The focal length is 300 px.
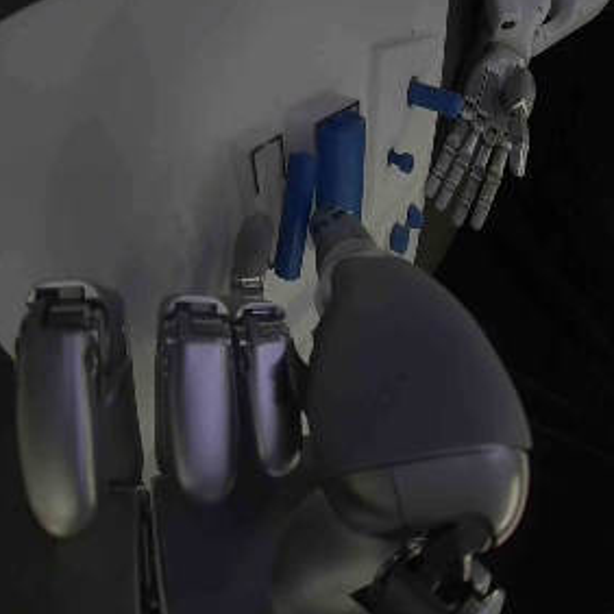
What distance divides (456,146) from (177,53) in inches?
12.76

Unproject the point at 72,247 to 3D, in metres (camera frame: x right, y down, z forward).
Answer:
(-0.082, -0.015, 0.082)

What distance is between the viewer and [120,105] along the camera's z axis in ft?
0.246

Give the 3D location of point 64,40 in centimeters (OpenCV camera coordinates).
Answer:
(-7.1, -6.0, 5.2)

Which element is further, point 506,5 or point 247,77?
point 506,5

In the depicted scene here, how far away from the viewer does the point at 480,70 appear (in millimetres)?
278

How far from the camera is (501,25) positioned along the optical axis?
24.9 cm

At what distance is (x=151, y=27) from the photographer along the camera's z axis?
0.070 m

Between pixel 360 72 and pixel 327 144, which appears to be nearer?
pixel 327 144

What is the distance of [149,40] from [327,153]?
3.39 inches

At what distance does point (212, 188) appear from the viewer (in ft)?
0.384

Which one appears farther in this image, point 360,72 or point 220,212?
point 360,72

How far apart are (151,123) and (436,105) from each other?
0.197m

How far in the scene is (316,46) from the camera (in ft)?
0.403

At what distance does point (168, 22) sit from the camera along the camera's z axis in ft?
0.240

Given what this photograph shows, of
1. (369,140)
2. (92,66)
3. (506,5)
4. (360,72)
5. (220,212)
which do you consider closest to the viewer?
(92,66)

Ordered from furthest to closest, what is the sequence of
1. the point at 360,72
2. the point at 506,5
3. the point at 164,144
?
the point at 506,5 → the point at 360,72 → the point at 164,144

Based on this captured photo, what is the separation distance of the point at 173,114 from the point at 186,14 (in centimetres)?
3.0

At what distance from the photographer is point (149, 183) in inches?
3.75

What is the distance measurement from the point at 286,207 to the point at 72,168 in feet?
0.298

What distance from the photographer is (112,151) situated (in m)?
0.080

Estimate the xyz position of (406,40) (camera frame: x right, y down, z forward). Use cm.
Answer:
(7.7, -16.0, 17.7)

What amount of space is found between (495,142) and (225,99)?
335 mm
